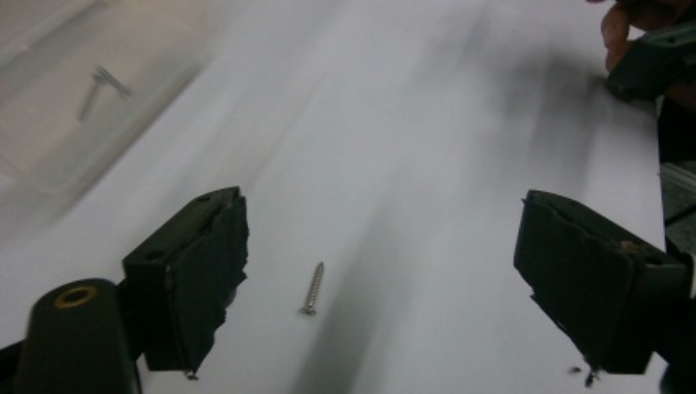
Q1. Say whether point x=322, y=332 is located less than 3 inches from the camera that shot this. Return a boolean.
A1. False

Q2. Compute the depth of point x=206, y=158 in camera coordinates. I need it in inches. Use a full sentence.
A2. The estimated depth of point x=206, y=158 from the camera is 7.3 inches.

Q3. For point x=647, y=263 and point x=399, y=242, which is farther from the camera? Use a full sentence.
A3. Looking at point x=647, y=263 and point x=399, y=242, the one further back is point x=399, y=242.

